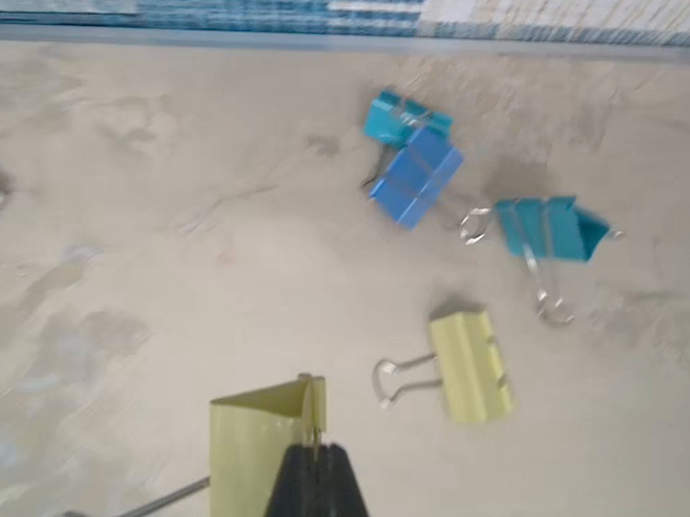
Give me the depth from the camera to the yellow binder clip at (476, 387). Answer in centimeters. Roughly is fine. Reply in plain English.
The yellow binder clip at (476, 387) has a depth from the camera of 25cm.
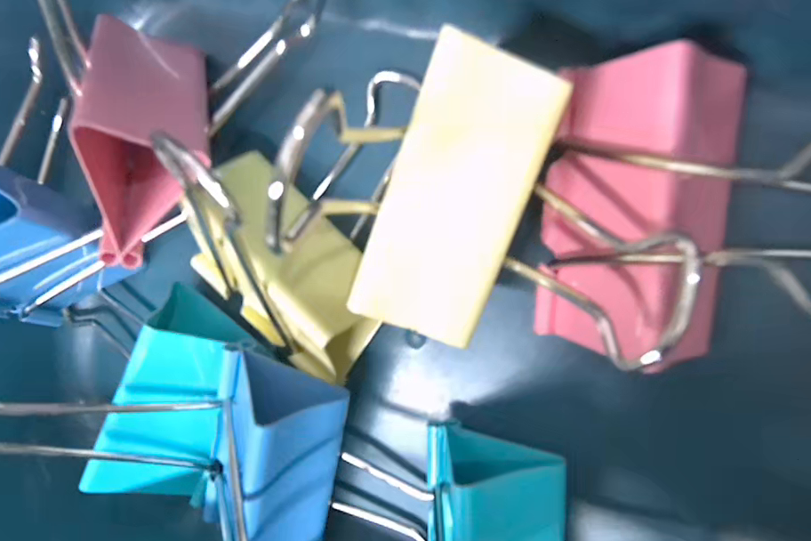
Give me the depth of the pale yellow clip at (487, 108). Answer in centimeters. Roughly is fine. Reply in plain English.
The pale yellow clip at (487, 108) has a depth from the camera of 11cm.
